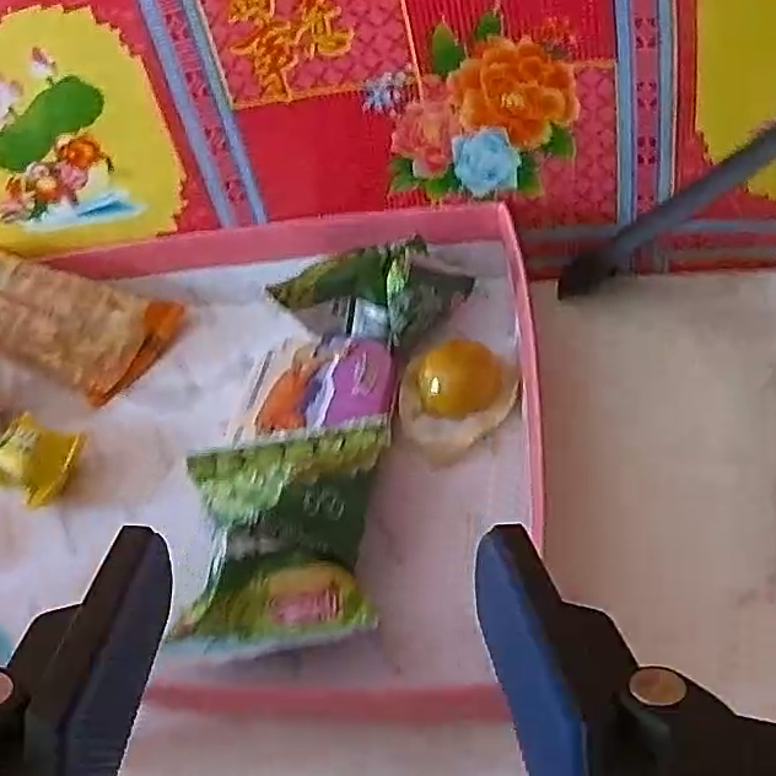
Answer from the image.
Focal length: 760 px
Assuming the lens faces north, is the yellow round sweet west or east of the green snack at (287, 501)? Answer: east
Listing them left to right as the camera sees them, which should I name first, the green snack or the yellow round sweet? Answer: the green snack
